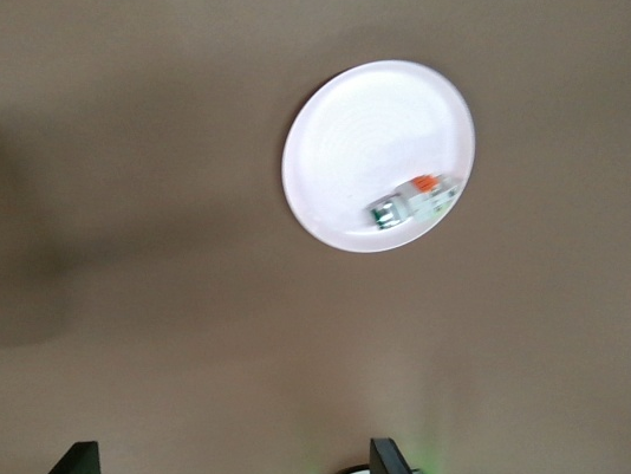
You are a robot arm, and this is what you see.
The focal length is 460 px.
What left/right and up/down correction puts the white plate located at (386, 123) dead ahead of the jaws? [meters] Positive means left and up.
[-0.130, +0.178]
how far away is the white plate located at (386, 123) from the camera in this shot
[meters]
0.434
